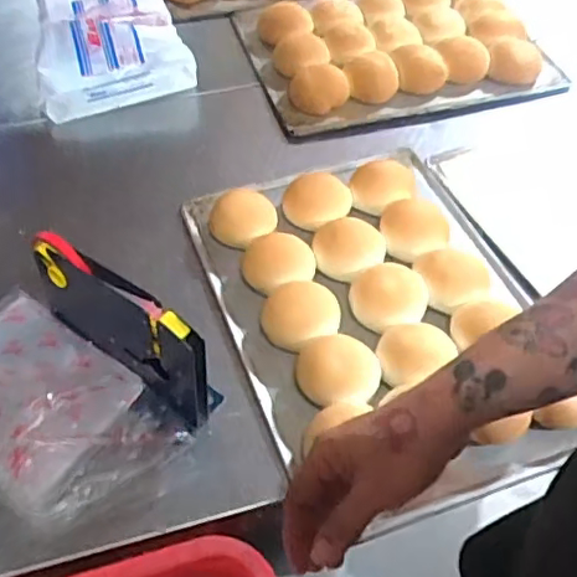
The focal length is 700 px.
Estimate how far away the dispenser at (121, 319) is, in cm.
69.2
